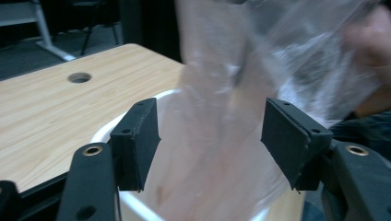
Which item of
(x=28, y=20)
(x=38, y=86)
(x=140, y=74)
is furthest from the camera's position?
(x=28, y=20)

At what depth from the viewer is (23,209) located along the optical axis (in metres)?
0.06

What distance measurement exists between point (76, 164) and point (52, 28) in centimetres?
242.2

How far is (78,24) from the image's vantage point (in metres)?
2.07

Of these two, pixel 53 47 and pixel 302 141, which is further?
pixel 53 47

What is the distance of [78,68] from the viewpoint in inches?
19.40

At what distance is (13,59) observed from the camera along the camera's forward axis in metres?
1.55

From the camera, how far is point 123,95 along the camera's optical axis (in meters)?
0.44

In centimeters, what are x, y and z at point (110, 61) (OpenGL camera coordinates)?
(-23.2, 13.6, -54.8)

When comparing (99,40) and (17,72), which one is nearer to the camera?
(17,72)

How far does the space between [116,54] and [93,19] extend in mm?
1623

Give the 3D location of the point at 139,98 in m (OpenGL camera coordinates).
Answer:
(-0.124, 0.028, -0.444)

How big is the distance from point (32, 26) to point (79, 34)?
0.40m

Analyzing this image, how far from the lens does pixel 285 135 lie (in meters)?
0.09

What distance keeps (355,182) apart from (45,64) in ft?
6.59

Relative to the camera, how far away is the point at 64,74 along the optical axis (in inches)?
18.31

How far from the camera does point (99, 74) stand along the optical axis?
48.7cm
